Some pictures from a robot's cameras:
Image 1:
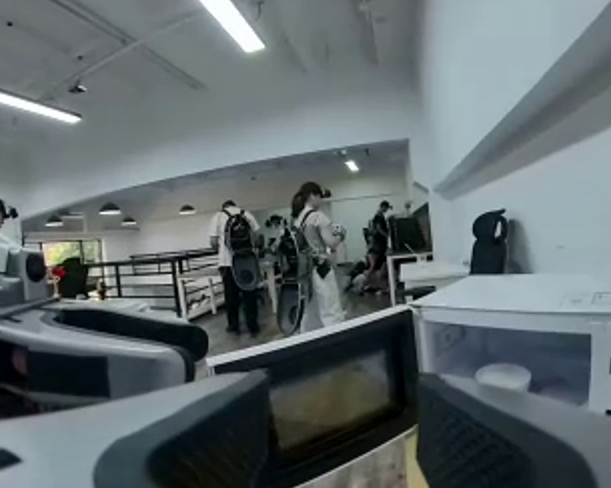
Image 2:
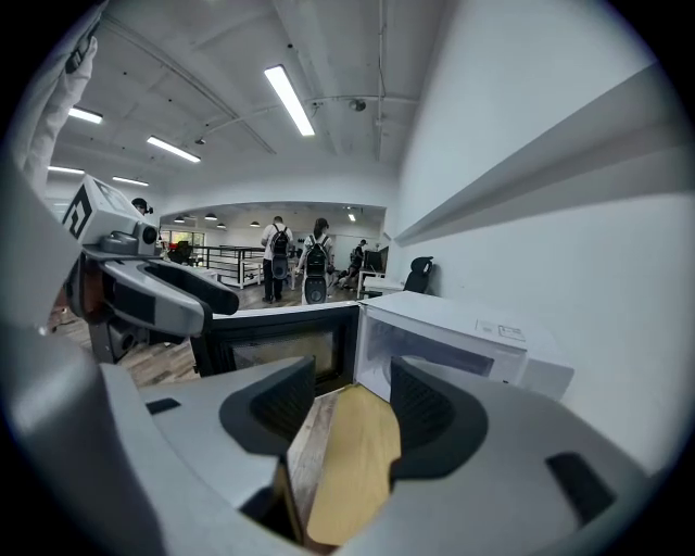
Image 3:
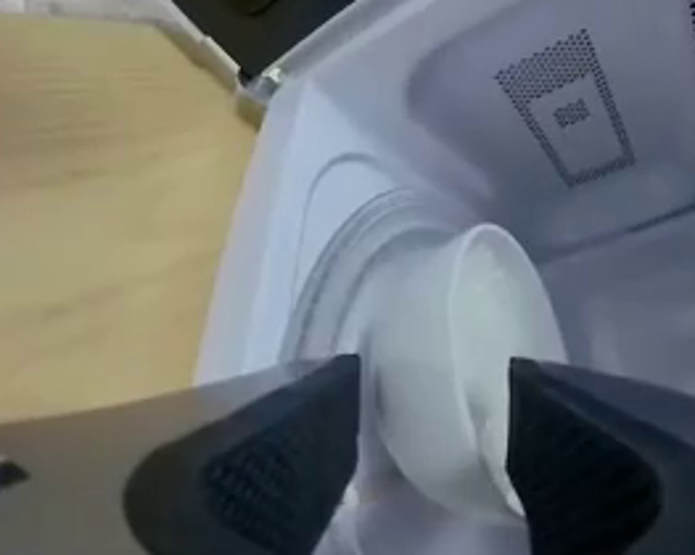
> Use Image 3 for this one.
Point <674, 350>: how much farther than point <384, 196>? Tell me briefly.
0.05 metres.
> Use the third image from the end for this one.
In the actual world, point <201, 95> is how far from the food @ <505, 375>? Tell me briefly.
Around 4.31 metres.
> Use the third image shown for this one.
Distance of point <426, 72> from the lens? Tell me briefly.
Maybe 0.17 metres.
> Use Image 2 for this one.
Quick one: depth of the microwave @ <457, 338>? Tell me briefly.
Estimated at 0.25 metres.
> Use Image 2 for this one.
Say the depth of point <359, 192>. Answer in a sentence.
It's about 3.10 metres away.
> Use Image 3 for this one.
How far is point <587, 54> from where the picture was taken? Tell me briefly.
0.16 metres.
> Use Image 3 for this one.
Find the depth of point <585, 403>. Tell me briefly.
0.07 metres.
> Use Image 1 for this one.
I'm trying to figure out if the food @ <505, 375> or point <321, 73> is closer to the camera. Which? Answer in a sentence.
I'd say the food @ <505, 375>.
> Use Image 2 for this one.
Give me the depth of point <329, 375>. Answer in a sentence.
It's roughly 0.39 metres from the lens.
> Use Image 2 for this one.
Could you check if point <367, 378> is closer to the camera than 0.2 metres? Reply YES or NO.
NO
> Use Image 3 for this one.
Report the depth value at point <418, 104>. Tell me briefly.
Maybe 0.19 metres.
